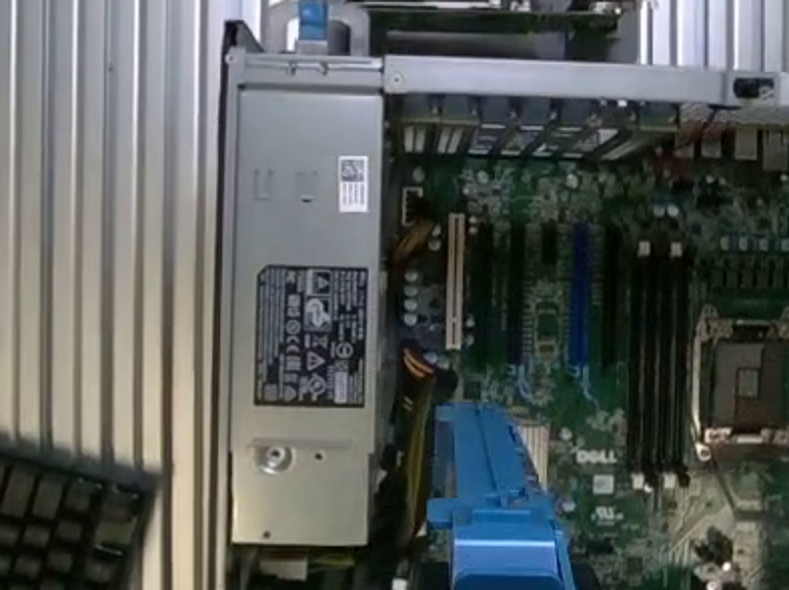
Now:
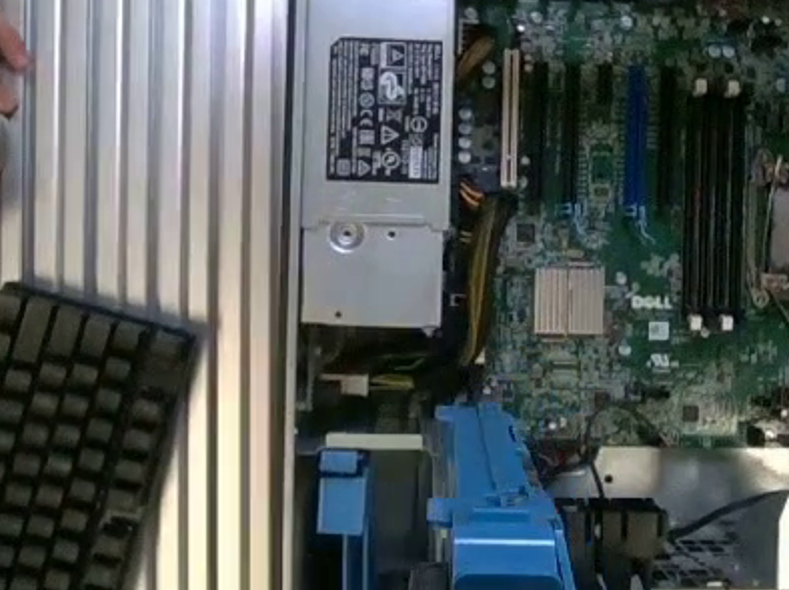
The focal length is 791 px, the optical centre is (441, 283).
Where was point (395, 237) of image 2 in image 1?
[322, 459]
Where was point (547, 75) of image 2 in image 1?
[493, 235]
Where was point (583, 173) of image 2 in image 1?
[529, 330]
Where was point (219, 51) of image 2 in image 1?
[171, 208]
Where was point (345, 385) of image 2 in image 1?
[283, 572]
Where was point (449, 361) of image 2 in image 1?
[389, 538]
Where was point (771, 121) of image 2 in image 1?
[716, 276]
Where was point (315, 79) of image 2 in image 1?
[242, 306]
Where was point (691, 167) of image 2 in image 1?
[636, 323]
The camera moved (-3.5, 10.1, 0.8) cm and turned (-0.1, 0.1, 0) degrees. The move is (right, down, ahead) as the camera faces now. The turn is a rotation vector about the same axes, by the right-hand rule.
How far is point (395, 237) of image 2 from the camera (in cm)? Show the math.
Match in image 1: (322, 459)
Lens distortion: small
With the camera's turn undone = (322, 459) rotated by (0.1, -0.1, 0) degrees = (321, 458)
Disparity in y = 458 - 237 = 221 px
Pixels from centre = 458 - 283 = 175 px
Depth = (focal length * move down - pixels from centre * move ahead) / disparity = (791 * 10.1 - 175 * 0.8) / 221 = (7989.1 - 140) / 221 = 7849.1 / 221 = 35.5 cm
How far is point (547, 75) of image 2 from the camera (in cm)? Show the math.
Match in image 1: (493, 235)
Lens distortion: small
With the camera's turn undone = (493, 235) rotated by (0.1, -0.1, 0) degrees = (492, 234)
Disparity in y = 234 - 75 = 159 px
Pixels from centre = 234 - 283 = -49 px
Depth = (focal length * move down - pixels from centre * move ahead) / disparity = (791 * 10.1 - (-49) * 0.8) / 159 = (7989.1 - (-39.2)) / 159 = 8028.3 / 159 = 50.5 cm
